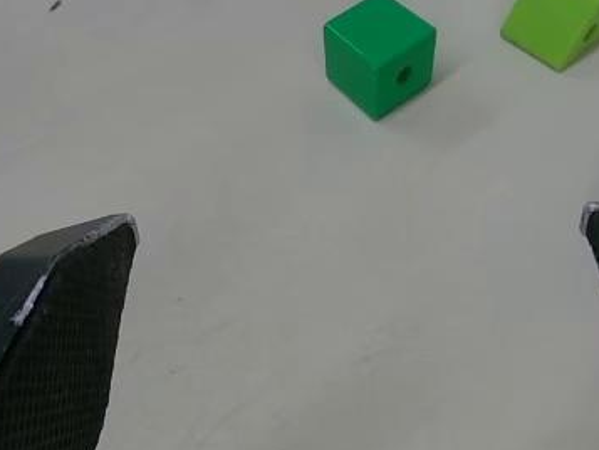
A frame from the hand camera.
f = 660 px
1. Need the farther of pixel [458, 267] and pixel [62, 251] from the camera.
pixel [458, 267]
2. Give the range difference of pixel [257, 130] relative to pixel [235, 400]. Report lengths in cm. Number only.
4.9
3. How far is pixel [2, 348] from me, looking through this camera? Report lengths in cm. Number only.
6.3
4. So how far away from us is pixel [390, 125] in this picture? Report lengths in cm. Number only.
23.0
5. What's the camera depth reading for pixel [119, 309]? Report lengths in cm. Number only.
9.8
